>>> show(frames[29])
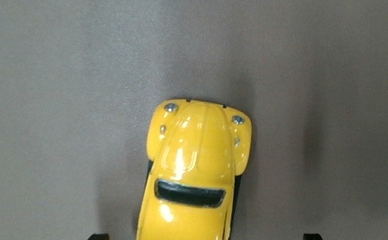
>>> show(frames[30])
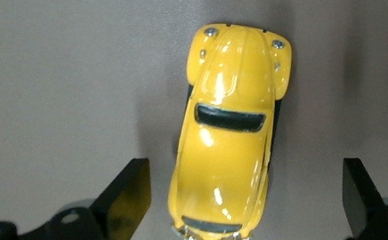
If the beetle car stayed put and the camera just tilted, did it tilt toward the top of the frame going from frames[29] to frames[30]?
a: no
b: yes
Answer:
a
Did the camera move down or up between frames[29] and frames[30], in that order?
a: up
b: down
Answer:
b
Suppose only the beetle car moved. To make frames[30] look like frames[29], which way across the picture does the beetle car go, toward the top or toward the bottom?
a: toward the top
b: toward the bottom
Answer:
b
